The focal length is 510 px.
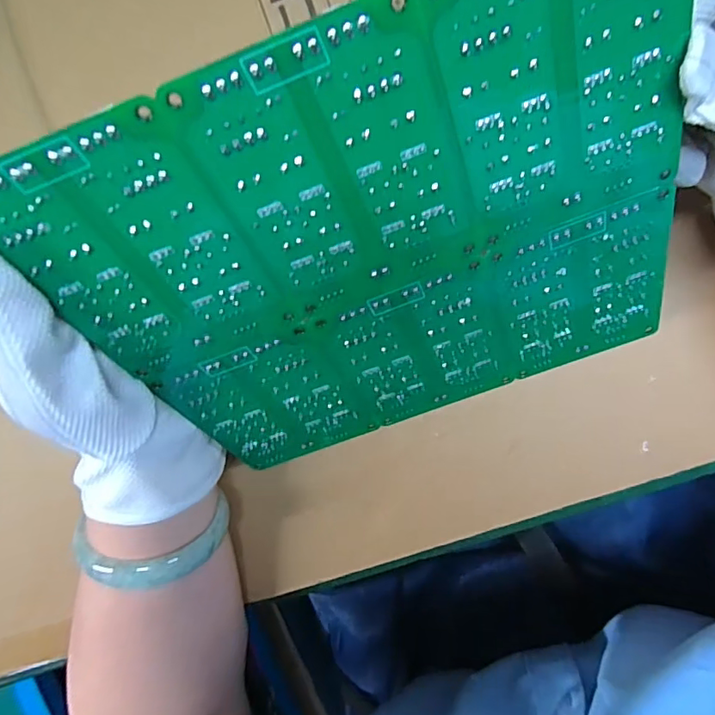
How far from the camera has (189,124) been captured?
0.447 ft

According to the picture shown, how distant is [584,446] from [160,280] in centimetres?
24.0

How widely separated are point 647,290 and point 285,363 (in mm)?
155

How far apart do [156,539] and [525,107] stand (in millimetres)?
246

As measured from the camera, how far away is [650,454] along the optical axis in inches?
11.07

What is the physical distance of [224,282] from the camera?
175 mm

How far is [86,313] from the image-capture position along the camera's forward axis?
178 millimetres

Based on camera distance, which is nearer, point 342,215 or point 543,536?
point 342,215

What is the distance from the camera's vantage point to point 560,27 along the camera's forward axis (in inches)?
4.95

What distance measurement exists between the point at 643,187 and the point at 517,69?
2.62 inches

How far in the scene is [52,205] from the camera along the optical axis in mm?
150

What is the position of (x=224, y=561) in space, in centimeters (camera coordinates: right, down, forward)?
(-6.8, 10.6, 28.0)

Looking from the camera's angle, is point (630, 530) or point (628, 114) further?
point (630, 530)

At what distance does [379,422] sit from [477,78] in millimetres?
162

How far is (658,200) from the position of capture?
17.0 cm

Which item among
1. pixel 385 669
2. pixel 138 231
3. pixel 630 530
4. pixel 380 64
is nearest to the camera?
pixel 380 64

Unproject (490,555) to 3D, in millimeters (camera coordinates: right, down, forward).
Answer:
(109, 161, 417)

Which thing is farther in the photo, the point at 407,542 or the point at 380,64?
the point at 407,542

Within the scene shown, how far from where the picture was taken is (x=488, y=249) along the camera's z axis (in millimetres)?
178

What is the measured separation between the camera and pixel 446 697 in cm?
30.7

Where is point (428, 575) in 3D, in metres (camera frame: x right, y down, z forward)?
(0.059, 0.177, 0.424)

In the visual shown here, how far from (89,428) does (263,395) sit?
0.064 meters

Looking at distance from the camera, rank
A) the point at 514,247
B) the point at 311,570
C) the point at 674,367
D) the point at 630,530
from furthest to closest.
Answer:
the point at 630,530, the point at 311,570, the point at 674,367, the point at 514,247
